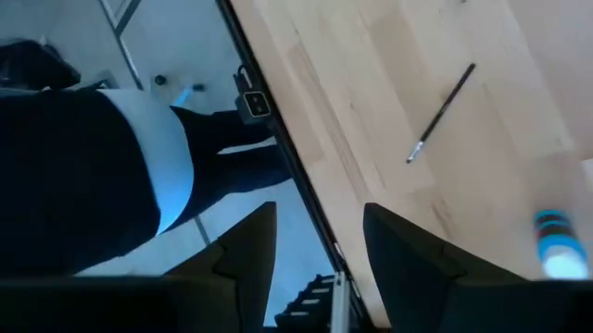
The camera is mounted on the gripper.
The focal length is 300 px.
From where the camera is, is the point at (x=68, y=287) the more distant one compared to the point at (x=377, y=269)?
no
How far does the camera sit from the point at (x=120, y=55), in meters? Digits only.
2.26
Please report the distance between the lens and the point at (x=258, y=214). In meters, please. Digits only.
0.09
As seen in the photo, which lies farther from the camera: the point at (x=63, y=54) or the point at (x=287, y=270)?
point at (x=63, y=54)
